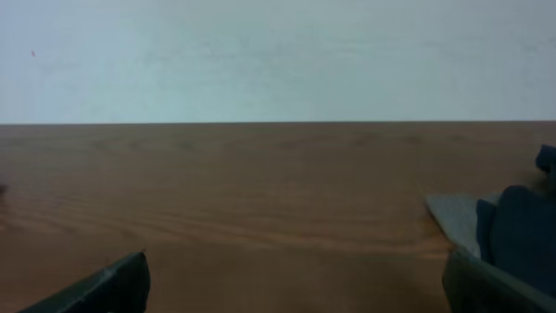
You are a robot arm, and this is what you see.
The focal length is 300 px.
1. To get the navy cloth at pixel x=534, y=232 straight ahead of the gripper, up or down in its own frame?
down
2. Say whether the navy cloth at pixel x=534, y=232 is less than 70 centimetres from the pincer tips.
yep
